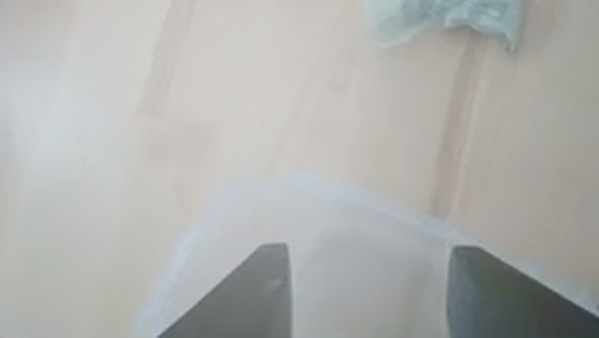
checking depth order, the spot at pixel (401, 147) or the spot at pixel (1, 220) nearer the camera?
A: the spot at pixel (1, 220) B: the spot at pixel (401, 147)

B

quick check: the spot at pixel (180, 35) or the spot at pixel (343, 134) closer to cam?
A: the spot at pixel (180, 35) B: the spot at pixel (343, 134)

B

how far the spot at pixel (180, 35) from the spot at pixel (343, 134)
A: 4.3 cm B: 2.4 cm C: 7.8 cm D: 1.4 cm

C

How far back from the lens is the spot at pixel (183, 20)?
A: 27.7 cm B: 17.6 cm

A

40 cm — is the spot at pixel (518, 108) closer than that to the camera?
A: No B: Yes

B

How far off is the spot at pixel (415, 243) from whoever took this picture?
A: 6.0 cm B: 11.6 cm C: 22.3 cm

C

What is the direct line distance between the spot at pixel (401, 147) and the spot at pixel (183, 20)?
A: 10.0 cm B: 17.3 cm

A

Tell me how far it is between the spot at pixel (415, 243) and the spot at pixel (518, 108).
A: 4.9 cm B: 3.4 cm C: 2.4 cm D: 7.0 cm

A

